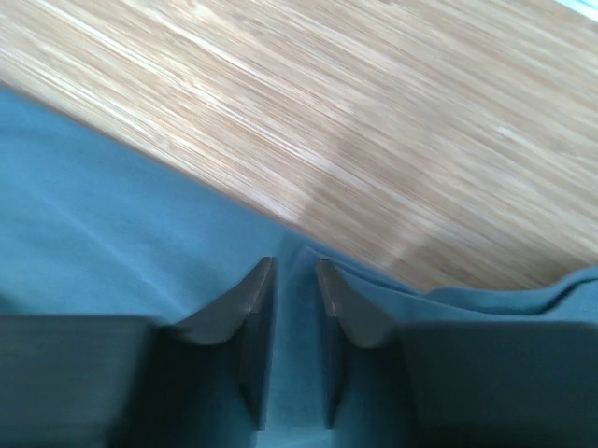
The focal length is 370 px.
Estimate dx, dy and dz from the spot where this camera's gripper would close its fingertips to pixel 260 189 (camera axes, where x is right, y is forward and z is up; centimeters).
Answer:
(-1.6, 2.3, 3.4)

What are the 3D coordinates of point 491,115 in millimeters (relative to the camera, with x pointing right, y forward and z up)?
(83, 157, 47)

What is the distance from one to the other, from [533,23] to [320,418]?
193 mm

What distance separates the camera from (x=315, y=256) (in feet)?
0.540

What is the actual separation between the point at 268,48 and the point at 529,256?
15.0cm

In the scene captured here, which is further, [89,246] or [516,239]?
[89,246]

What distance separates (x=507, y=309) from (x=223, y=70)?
16.5 centimetres

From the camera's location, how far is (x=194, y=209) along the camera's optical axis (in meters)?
0.174

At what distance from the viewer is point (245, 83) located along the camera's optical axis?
172mm

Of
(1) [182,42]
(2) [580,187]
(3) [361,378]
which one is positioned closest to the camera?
(3) [361,378]

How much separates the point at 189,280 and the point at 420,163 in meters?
0.120

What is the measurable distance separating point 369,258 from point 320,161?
49 millimetres

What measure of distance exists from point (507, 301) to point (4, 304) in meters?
0.245

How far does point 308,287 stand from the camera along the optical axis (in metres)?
0.163

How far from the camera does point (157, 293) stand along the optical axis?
0.178m

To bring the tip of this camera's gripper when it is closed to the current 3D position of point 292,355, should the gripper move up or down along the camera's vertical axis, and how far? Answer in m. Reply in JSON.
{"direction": "down", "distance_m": 0.040}

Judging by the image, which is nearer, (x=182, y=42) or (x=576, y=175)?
(x=576, y=175)

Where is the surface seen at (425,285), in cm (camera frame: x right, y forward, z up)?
(5.6, 16.4, -2.8)

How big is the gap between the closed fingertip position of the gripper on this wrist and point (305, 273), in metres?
0.016

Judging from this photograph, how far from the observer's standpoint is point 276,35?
169mm

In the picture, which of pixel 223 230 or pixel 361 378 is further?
pixel 223 230

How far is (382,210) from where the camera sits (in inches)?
6.49

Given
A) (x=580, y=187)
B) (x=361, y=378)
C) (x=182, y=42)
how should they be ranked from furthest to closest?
(x=182, y=42)
(x=580, y=187)
(x=361, y=378)

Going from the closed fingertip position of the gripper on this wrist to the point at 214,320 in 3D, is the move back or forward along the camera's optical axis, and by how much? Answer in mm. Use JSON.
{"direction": "back", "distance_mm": 66}

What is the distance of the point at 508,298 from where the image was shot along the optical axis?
150 mm

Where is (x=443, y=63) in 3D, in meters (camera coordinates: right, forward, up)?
(0.063, 0.159, 0.071)

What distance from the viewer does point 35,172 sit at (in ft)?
0.602
